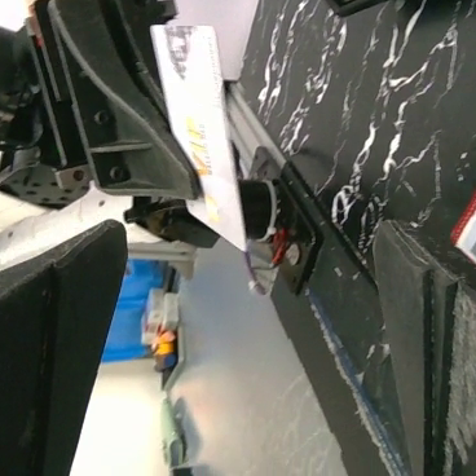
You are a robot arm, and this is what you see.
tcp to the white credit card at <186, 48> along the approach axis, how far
Something like 7.1 centimeters.
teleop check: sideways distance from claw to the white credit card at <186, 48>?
2.4 centimeters to the left.
